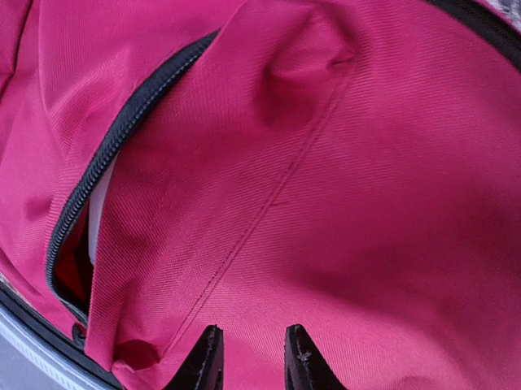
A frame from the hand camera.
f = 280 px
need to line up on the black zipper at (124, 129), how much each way left 1.4 in; up 2.9 in
